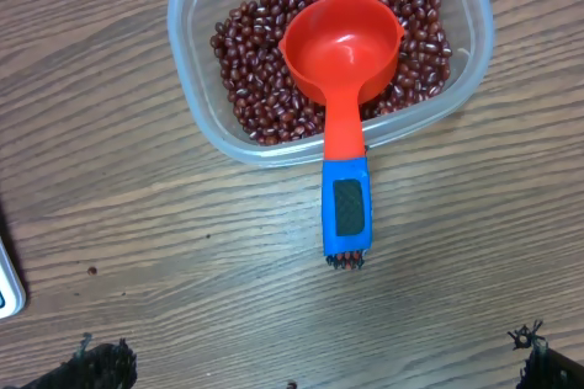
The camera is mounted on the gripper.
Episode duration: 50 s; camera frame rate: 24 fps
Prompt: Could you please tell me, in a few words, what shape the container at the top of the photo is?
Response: Rectangular with rounded corners

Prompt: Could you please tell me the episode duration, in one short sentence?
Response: The episode duration is 50 s.

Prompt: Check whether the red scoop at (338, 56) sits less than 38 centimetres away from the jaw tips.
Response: Yes.

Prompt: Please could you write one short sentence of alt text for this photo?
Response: A red scoop with a blue handle rests in a clear container of small dark red beans on a wooden table.

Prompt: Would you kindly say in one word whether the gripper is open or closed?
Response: Open

